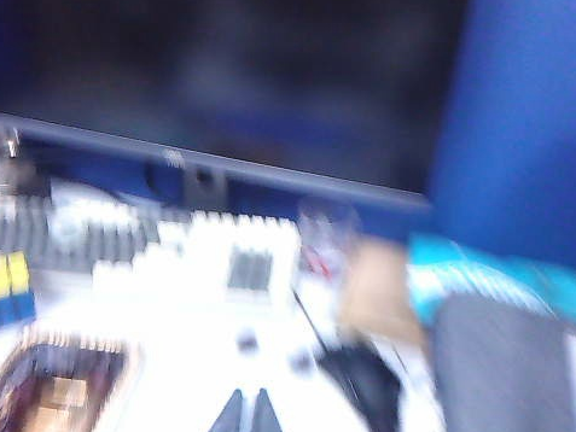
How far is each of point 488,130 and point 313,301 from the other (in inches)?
12.45

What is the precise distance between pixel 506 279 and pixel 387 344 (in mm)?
171

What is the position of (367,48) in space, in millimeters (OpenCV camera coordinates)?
(81, -171, 550)

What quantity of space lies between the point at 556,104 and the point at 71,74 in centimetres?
57.8

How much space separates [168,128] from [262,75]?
5.70 inches

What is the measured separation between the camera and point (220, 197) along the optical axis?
81.1 centimetres

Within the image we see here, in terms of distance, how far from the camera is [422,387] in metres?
0.623

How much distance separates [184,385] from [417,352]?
27.7cm

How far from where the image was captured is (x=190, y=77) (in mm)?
622

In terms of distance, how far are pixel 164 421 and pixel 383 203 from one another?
33.1 centimetres

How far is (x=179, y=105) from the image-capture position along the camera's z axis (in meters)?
0.645

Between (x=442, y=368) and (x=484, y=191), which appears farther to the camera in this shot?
(x=484, y=191)

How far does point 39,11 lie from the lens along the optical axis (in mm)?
628

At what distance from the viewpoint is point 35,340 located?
0.624 meters

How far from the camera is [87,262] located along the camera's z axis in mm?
715

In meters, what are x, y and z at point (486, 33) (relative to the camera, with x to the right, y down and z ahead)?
(0.228, -0.210, 0.618)

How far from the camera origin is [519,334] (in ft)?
1.842

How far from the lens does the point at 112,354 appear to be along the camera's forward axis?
613 millimetres

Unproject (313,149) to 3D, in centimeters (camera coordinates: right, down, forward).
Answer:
(2.9, -7.7, 62.7)
